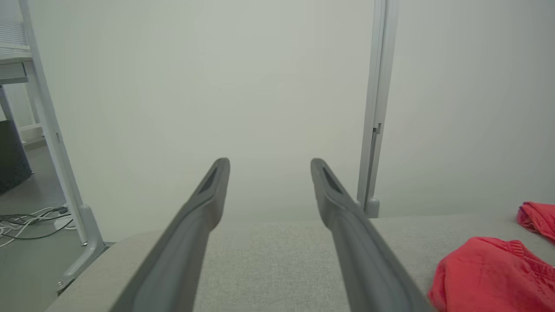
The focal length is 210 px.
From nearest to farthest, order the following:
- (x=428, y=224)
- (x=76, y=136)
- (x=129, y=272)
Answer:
1. (x=129, y=272)
2. (x=428, y=224)
3. (x=76, y=136)

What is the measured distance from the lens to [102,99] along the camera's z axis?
2.004ft

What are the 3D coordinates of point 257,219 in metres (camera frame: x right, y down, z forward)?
(-0.071, 0.238, 0.727)

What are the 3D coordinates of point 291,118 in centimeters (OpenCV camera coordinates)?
(4.0, -9.5, 62.5)

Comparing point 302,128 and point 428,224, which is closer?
point 428,224

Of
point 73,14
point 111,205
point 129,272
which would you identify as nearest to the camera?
point 129,272

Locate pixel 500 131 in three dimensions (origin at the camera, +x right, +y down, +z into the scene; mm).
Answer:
(709, -62, 643)

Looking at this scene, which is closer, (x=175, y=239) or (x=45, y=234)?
(x=175, y=239)

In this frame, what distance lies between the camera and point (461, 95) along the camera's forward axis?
61.0cm

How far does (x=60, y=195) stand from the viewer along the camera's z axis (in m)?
1.25

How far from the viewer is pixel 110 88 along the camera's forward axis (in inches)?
23.63

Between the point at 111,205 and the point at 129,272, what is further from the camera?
the point at 111,205

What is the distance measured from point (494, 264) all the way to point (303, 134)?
1.584 feet

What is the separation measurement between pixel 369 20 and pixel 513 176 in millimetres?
730

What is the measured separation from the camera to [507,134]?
645mm

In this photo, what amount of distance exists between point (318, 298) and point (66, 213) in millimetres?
1381

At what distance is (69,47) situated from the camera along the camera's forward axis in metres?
0.56

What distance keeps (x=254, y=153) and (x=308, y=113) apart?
20.4 cm

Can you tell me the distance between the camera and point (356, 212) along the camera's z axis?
0.238 ft

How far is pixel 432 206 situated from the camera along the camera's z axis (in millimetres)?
728

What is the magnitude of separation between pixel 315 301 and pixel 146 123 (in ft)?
2.11

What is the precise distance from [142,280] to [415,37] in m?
0.74

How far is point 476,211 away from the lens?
2.396 feet
